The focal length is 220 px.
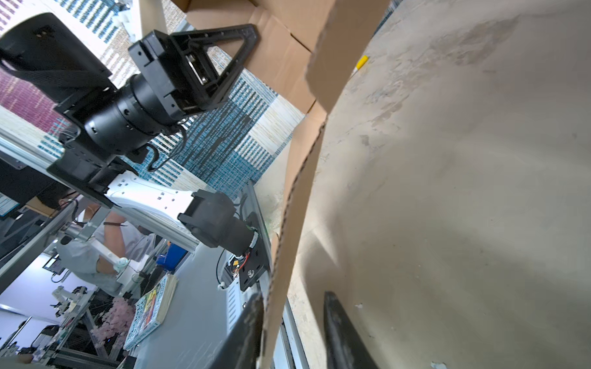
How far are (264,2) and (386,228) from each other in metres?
0.257

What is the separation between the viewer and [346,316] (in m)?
0.079

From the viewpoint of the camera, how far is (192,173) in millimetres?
710

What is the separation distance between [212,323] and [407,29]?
2.408 ft

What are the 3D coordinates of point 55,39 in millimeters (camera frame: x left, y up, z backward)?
(213, 121, -190)

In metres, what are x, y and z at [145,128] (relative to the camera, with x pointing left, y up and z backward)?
(0.163, 0.058, -0.237)

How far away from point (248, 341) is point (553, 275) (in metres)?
0.205

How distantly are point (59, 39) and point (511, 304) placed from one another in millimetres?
416

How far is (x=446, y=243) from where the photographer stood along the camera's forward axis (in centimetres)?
20.8

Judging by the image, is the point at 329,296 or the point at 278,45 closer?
the point at 329,296

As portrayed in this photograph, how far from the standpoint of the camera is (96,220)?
0.737 m

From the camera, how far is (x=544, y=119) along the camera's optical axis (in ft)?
0.670

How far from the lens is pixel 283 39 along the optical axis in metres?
0.215

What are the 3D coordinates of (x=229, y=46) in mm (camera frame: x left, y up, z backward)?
(67, 133, -222)

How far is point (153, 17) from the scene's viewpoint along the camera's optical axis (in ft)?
0.697

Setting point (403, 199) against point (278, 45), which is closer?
point (278, 45)

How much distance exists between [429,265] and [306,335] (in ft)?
0.511

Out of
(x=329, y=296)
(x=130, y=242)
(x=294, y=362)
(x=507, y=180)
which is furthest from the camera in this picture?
(x=130, y=242)

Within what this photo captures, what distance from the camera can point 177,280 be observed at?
27.41 inches

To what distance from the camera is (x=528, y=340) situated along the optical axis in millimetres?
143

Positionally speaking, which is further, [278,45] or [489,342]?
[278,45]

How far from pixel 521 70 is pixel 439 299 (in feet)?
0.839

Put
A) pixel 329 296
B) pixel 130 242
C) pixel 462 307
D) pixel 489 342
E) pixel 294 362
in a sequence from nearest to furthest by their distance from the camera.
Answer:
pixel 329 296
pixel 489 342
pixel 462 307
pixel 294 362
pixel 130 242
